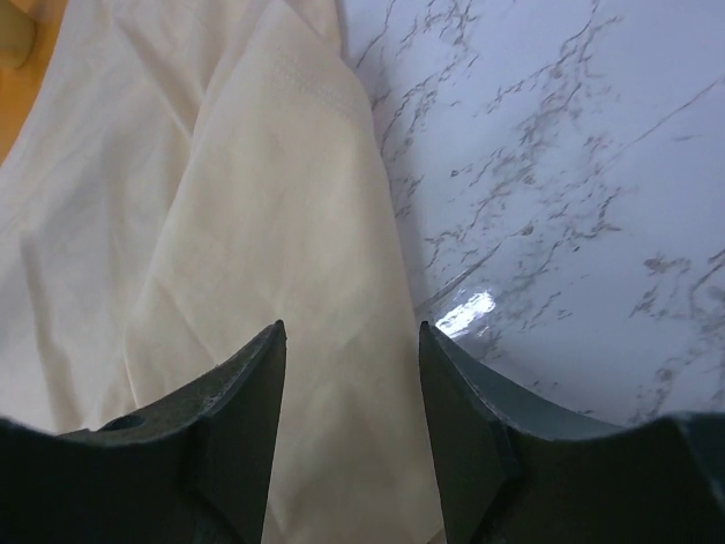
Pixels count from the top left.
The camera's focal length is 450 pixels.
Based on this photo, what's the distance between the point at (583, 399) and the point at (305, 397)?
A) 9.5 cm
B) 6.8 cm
A) 9.5 cm
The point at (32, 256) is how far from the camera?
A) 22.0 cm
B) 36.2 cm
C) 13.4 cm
B) 36.2 cm
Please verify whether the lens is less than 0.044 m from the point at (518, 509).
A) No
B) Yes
A) No
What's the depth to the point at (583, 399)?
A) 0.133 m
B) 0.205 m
A) 0.133 m
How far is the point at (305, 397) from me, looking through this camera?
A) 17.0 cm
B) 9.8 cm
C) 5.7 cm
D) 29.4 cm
A) 17.0 cm
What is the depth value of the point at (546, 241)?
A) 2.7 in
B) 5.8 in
B) 5.8 in
